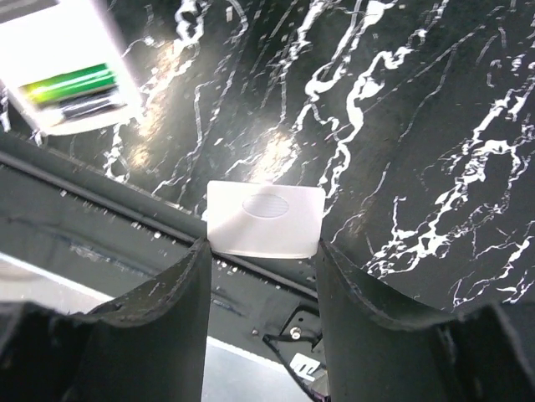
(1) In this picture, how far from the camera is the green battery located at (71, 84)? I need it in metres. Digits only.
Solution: 0.145
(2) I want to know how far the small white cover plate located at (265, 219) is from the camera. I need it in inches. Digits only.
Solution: 5.6
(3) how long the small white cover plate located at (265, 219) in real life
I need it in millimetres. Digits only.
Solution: 50
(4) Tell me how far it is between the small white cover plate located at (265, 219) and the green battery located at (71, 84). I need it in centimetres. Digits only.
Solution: 10.6
